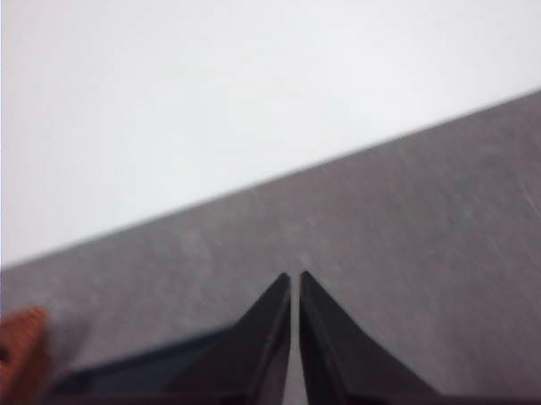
**can u tell if the plate seen at x=135, y=365 is left or right of gripper**
left

**Depth of the plate seen at x=135, y=365 from the viewer? Give it in cm. No need to be exact. Leave out the unit.**
45

